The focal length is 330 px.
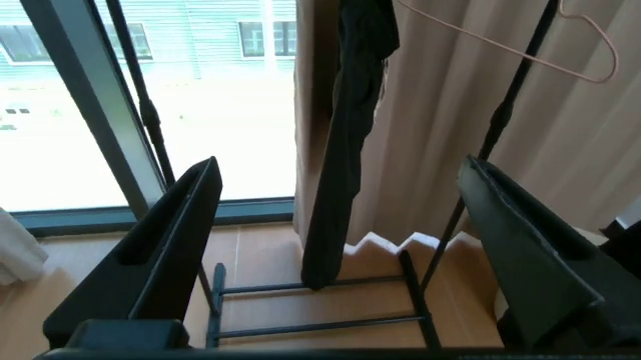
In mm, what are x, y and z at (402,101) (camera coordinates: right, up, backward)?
(262, 246, -992)

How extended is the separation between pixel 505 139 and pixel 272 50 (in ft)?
2.717

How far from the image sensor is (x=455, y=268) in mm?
1370

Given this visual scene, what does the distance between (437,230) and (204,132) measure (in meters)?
1.046

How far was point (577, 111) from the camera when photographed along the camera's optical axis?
3.329 feet

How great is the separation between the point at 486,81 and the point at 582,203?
0.843 m

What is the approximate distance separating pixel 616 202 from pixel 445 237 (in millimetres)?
961

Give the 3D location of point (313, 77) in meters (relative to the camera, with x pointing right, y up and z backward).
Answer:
(-0.006, 0.282, -0.878)

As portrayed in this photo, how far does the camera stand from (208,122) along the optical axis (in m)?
1.233

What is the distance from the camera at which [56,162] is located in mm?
1275

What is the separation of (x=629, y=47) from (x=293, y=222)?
119.7 cm

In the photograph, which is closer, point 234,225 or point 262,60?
point 262,60

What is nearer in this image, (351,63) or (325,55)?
(351,63)

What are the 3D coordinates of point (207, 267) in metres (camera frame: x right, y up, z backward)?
(-0.445, -0.353, -1.342)

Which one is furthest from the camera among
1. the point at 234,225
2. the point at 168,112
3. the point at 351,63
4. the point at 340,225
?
the point at 234,225

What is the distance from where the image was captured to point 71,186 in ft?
4.479

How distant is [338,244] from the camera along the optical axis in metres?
0.559

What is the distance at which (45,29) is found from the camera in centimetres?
80.6

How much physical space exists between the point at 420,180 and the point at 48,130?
1.352 metres

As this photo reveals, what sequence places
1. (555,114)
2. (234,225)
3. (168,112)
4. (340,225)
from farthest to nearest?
(234,225) → (168,112) → (555,114) → (340,225)

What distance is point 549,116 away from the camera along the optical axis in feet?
3.324

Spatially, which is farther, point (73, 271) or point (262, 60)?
point (73, 271)

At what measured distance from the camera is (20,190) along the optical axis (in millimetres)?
1359
